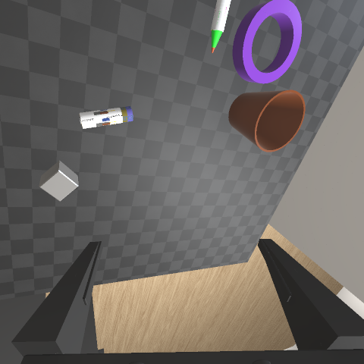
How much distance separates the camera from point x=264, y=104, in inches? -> 12.3
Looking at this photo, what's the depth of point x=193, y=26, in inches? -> 11.8
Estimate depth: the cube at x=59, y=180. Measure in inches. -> 11.0
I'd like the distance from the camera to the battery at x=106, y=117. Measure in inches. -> 11.2
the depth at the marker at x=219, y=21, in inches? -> 11.6
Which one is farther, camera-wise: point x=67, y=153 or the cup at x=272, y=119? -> cup at x=272, y=119
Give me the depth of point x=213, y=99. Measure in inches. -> 14.4
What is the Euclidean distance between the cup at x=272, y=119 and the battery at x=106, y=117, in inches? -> 11.0
